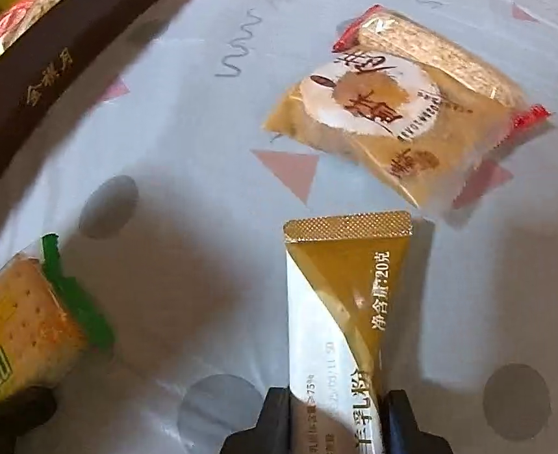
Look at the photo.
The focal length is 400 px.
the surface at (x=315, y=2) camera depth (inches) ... 9.4
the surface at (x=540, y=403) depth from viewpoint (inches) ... 4.3
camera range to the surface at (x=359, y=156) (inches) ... 5.8
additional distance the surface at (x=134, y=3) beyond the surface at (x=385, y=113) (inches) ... 3.8
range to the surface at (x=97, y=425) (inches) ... 4.7
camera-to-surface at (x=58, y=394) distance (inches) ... 5.0
